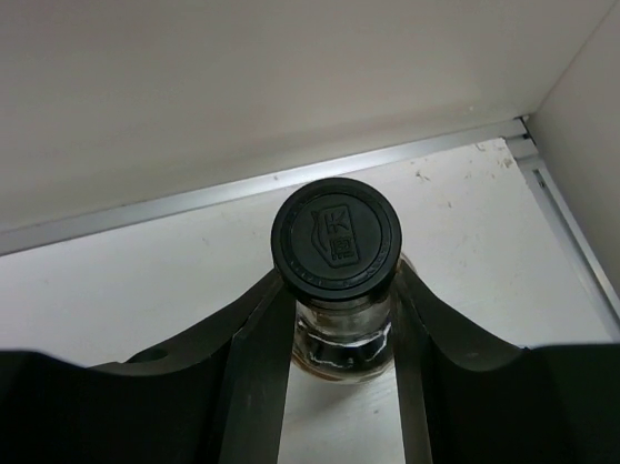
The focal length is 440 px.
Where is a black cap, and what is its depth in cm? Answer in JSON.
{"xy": [337, 235], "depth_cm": 11.5}
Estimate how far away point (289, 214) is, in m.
0.118
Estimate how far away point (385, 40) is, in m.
0.343
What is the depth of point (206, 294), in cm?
38.1
